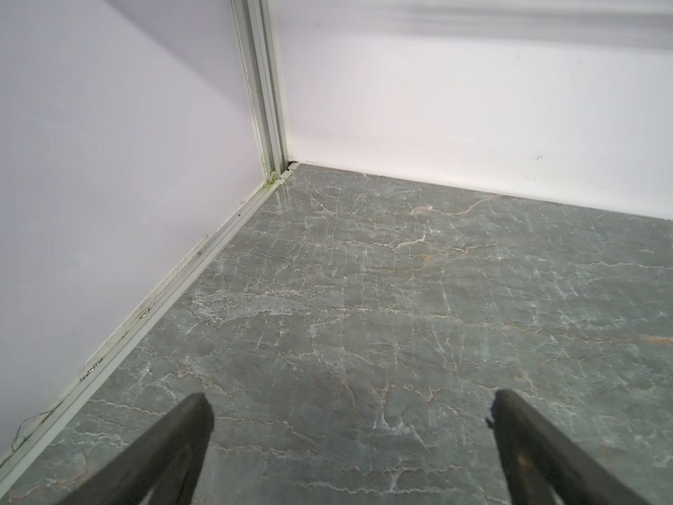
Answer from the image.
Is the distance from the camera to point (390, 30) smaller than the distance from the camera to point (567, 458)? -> no
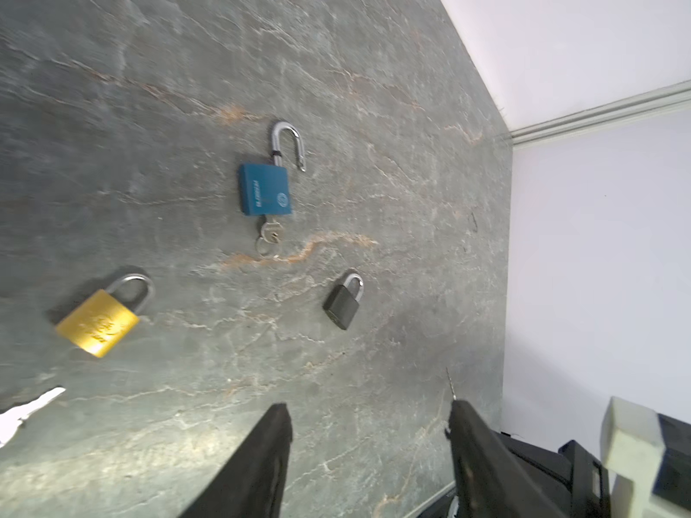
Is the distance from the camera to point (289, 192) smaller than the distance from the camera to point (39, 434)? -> no
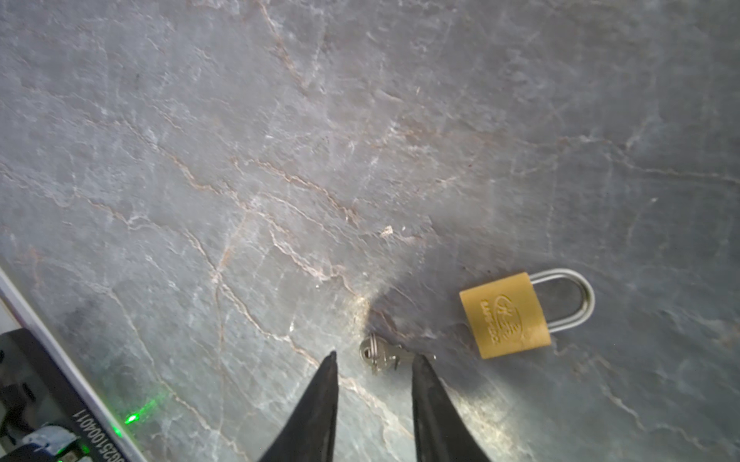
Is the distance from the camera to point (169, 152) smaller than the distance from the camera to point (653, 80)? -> no
